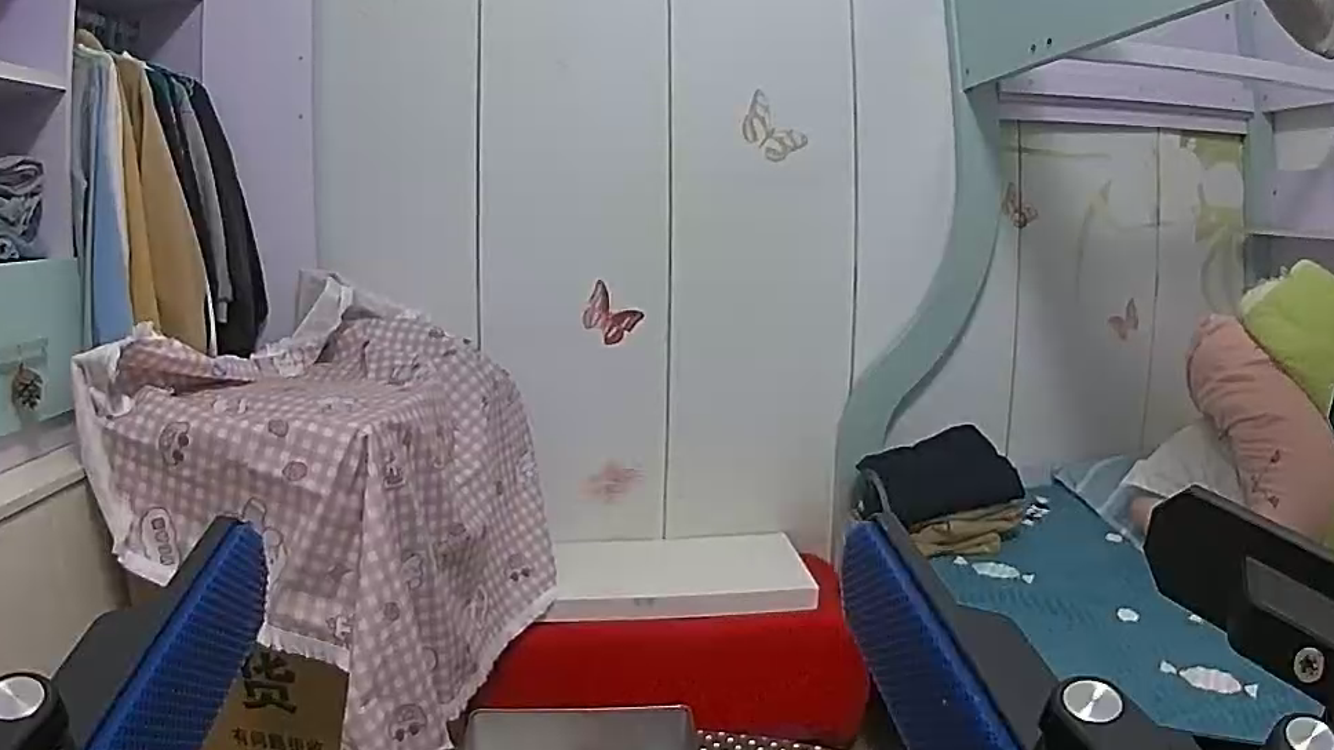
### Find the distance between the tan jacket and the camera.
about 137.4 cm

